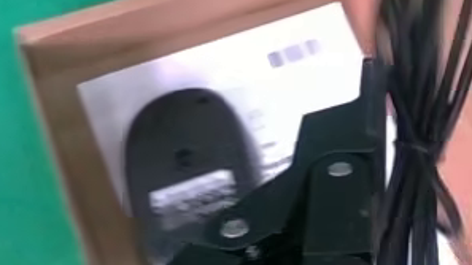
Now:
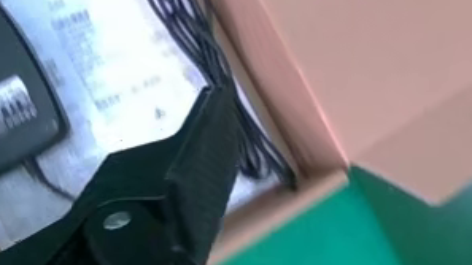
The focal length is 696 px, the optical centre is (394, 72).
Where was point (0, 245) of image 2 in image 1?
out of view
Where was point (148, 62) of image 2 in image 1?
hidden
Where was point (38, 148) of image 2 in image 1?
out of view
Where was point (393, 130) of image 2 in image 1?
out of view
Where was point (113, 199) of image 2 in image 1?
on the gripper
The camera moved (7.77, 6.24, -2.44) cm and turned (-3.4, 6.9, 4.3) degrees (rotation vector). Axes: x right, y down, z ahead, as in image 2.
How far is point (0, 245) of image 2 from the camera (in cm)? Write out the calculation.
Match in image 1: out of view, so can't triangulate
Depth by eye ≈ 33.2 cm
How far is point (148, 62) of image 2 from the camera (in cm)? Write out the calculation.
Match in image 1: hidden, so can't triangulate
Depth by eye ≈ 39.1 cm
